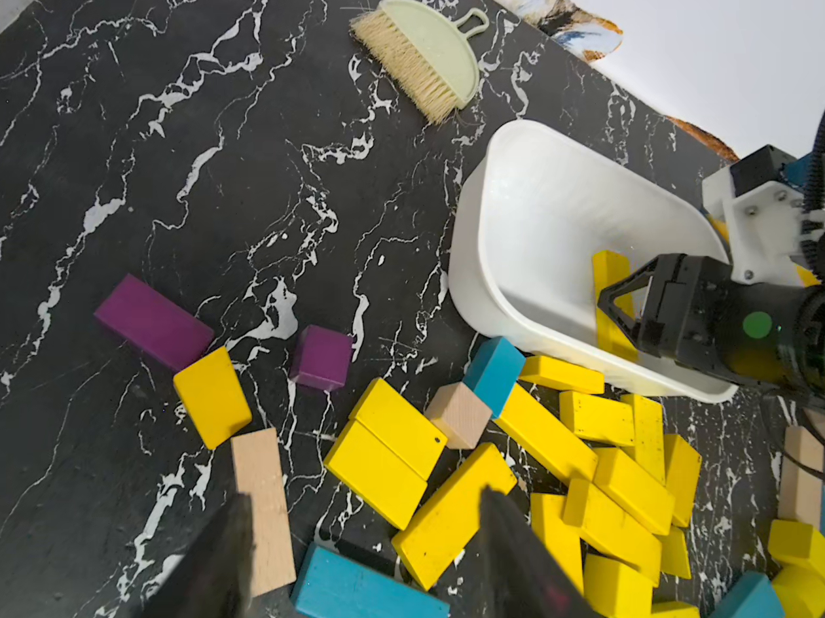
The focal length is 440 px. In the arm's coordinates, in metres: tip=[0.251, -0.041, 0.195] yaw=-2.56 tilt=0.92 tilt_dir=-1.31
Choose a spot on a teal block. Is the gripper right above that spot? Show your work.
Teal block: at (341, 594)
Where the gripper would land: (250, 481)
Error right in the image ≈ 0.054 m
Error up in the image ≈ -0.053 m
Image right, in the arm's axes = (cos(yaw), sin(yaw)) = (cos(-2.56), sin(-2.56)) = (-0.836, -0.549)
Image up, in the arm's axes = (-sin(yaw), cos(yaw)) = (0.549, -0.836)
Move = error right × image right + error up × image up = 0.054 × (-0.836, -0.549) + (-0.053) × (0.549, -0.836) = (-0.074, 0.015) m
New position = tip + move = (0.251, -0.041) + (-0.074, 0.015) = (0.177, -0.026) m
Distance to move = √((-0.074)² + 0.015²) = 0.076 m
Lined up (within 0.02 m)? 0.076 ≥ 0.02, so no
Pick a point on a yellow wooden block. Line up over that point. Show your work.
Yellow wooden block: at (524, 419)
Where the gripper would land: (250, 481)
Error right in the image ≈ 0.188 m
Error up in the image ≈ 0.035 m
Image right, in the arm's axes = (cos(yaw), sin(yaw)) = (cos(-2.56), sin(-2.56)) = (-0.836, -0.549)
Image up, in the arm's axes = (-sin(yaw), cos(yaw)) = (0.549, -0.836)
Move = error right × image right + error up × image up = 0.188 × (-0.836, -0.549) + 0.035 × (0.549, -0.836) = (-0.138, -0.132) m
New position = tip + move = (0.251, -0.041) + (-0.138, -0.132) = (0.113, -0.173) m
Distance to move = √((-0.138)² + (-0.132)²) = 0.191 m
Lined up already (within 0.02 m)? 0.191 ≥ 0.02, so no
